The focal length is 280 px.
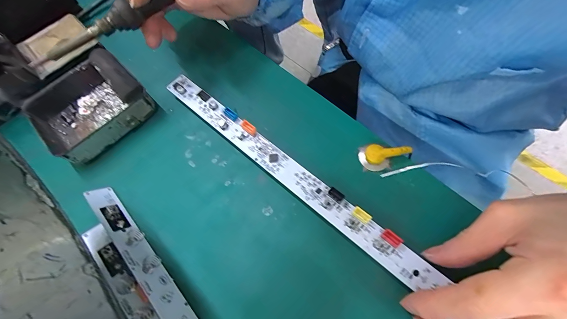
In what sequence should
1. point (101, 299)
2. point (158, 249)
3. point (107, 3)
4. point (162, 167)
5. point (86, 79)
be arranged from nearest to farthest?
point (101, 299), point (158, 249), point (162, 167), point (86, 79), point (107, 3)

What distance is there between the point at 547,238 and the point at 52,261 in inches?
11.24

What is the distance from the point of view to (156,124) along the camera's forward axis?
26.7 centimetres

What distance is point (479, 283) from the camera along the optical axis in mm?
144

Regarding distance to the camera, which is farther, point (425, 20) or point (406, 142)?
point (406, 142)

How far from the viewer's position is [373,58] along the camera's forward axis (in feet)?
1.01

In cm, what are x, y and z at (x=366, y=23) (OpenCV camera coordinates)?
(8.8, -14.4, 29.2)

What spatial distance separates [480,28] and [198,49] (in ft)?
0.87

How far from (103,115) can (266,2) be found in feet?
0.67

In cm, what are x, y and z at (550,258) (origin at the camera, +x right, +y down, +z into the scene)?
(12.4, 4.6, 12.8)

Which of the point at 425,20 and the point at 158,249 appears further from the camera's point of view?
the point at 425,20

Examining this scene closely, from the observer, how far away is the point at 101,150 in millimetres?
253

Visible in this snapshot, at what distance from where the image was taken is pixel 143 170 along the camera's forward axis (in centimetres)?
24.7

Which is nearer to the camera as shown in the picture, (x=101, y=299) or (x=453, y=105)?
(x=101, y=299)

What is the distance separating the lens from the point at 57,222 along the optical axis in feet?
0.61

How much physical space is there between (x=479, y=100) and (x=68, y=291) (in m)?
0.39

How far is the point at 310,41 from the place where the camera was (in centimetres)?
131.4

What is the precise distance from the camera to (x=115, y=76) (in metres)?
0.25

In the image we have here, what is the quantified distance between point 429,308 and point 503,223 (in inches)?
2.61

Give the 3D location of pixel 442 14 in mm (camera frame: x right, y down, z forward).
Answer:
(140, -128, 243)

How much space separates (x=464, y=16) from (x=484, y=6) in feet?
0.05

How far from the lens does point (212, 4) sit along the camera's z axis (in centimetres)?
23.2

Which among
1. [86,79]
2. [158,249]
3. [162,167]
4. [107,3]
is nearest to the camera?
[158,249]
